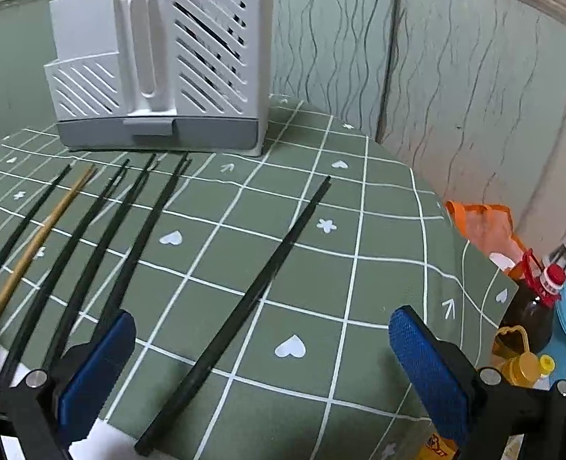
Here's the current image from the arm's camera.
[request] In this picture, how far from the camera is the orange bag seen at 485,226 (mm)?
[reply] approx. 566 mm
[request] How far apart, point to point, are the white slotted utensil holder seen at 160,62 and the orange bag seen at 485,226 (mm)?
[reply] approx. 641 mm
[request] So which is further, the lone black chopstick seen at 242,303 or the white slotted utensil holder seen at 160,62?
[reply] the white slotted utensil holder
